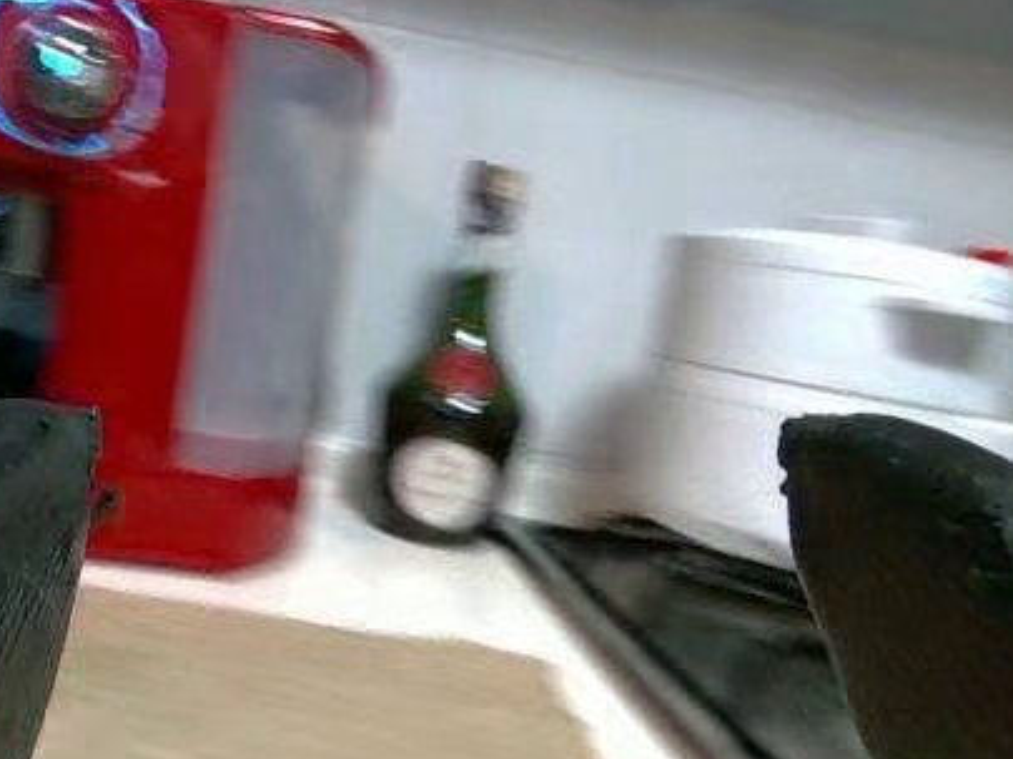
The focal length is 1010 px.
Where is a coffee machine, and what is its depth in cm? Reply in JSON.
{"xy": [151, 146], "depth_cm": 47.8}
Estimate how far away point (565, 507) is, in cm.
74.7
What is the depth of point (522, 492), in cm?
74.7
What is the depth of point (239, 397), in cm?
50.1
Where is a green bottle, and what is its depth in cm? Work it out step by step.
Pixel: (452, 412)
Edge pixels: (417, 540), (519, 173)
Apparent size = sqrt((519 - 417)**2 + (540 - 173)**2) = 381 px
Physical size ~ 24.4 cm
Depth = focal length * physical size / apparent size = 1010 * 24.4 / 381 = 64.7 cm
